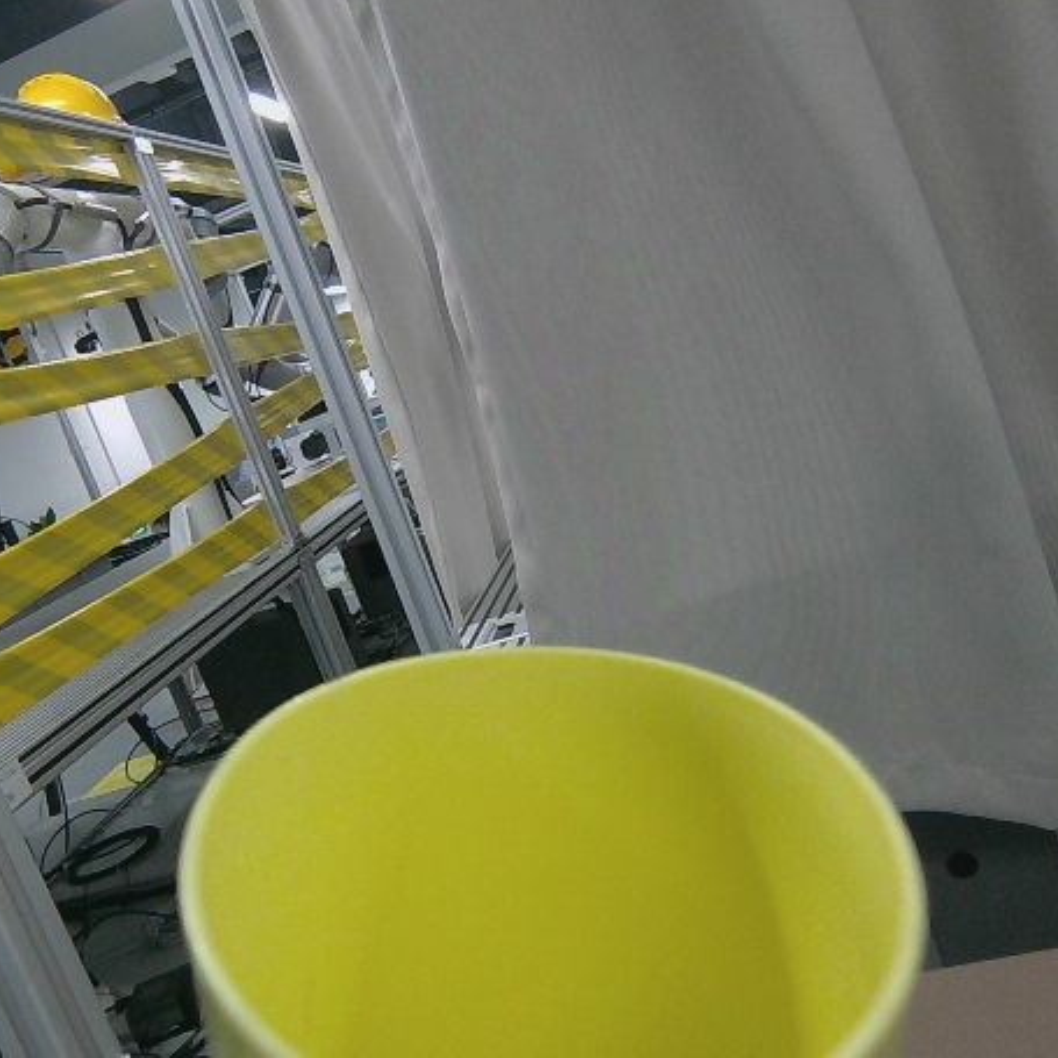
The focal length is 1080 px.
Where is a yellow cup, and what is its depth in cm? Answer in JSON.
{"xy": [535, 849], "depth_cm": 15.9}
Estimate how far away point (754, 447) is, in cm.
90.3
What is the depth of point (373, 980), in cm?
14.7
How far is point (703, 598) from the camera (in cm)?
93.6
